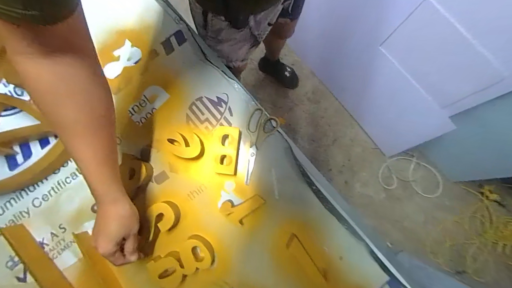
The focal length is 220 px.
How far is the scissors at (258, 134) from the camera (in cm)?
53.4
